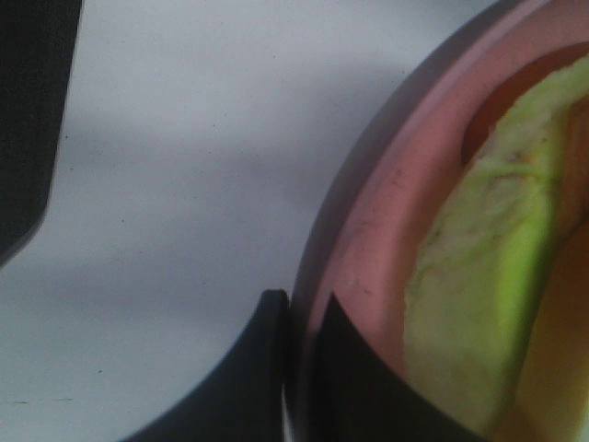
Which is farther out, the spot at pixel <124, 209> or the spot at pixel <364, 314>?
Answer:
Probably the spot at pixel <124, 209>.
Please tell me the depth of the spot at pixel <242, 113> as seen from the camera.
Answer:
25.7 centimetres or so.
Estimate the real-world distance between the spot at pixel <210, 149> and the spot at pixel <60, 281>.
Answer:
10.8 centimetres
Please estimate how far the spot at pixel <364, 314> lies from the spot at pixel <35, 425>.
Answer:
24.8 centimetres
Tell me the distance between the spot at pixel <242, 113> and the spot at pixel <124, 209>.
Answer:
Looks like 8.3 centimetres.
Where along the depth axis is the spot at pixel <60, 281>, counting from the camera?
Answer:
The depth is 25.2 centimetres.
